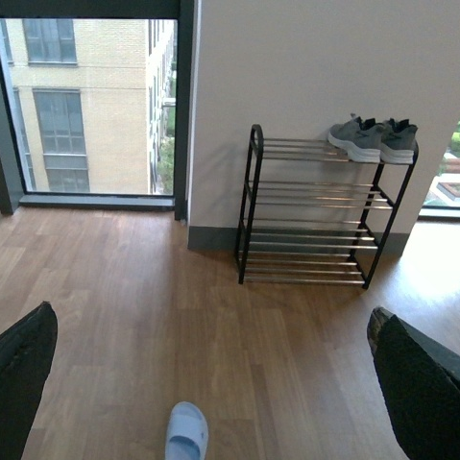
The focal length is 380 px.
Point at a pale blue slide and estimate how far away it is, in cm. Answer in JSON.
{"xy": [188, 429], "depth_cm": 80.8}
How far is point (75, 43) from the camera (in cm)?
159.5
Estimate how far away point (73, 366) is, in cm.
102.9
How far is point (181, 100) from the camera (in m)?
1.42
